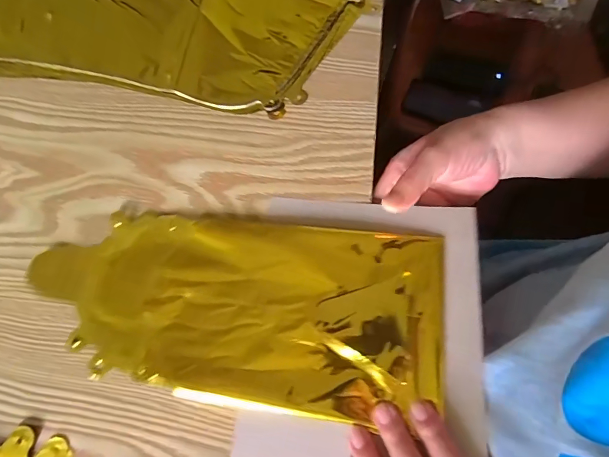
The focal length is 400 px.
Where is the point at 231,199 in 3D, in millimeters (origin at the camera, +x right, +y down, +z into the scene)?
(-60, -24, 332)

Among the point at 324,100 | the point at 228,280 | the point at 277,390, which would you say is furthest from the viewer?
the point at 324,100

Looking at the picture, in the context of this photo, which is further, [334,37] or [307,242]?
[334,37]

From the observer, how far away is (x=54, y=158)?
0.35 metres

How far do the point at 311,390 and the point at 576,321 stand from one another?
16.7cm

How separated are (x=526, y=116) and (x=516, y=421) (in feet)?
0.71

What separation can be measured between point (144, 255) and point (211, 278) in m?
0.06

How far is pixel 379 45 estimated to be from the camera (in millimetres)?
379

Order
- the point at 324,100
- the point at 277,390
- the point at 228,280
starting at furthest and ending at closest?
the point at 324,100 → the point at 228,280 → the point at 277,390

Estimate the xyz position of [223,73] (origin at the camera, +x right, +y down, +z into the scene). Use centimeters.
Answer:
(-7.4, -14.2, 36.8)

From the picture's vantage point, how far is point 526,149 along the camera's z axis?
12.01 inches

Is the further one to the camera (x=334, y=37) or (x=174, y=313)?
(x=334, y=37)

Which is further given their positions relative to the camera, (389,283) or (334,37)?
(334,37)

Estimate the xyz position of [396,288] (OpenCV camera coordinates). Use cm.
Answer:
(6.8, 4.4, 29.4)

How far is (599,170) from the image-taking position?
0.32 meters

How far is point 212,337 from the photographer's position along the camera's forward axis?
295 mm

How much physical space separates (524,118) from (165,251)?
29.7cm

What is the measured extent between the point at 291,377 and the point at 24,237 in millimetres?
237

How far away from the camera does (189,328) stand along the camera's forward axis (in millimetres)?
299

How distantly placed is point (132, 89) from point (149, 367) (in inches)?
9.57

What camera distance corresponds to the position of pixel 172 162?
345 mm

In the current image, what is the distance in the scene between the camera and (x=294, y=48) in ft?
1.24

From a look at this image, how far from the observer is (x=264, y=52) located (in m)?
0.38
